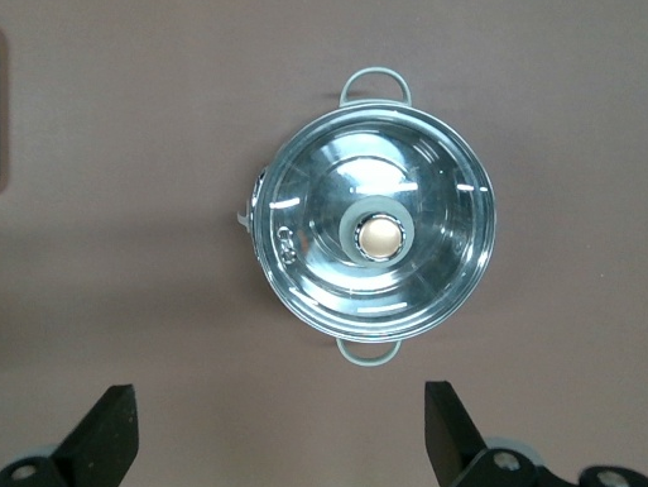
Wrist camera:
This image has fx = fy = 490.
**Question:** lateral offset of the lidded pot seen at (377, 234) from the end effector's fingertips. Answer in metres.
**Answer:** Right: 0.070 meters

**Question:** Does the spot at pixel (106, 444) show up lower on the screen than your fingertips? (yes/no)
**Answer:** Yes

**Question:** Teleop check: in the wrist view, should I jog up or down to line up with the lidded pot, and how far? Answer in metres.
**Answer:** Up: 0.009 meters

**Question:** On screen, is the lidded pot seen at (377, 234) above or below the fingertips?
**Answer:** Above

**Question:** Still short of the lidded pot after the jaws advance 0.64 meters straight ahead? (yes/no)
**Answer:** No

